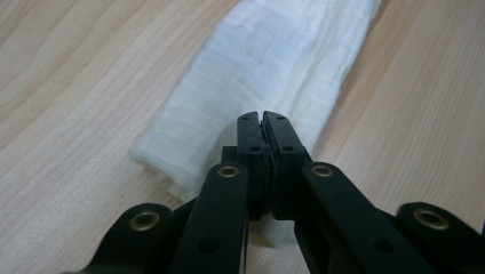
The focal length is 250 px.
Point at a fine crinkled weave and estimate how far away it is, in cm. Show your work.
Location: (275, 73)
Endpoints: (204, 46), (322, 129)
Size in the image = √((322 - 204)² + (129 - 46)²) = 144 px
True size ≈ 7.7 cm
Distance = focal length · true size / size in the image = 250 · 7.7 / 144 = 13.4 cm
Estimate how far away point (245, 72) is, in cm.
12.2
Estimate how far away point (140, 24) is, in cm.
13.8
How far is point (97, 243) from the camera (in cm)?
10.0
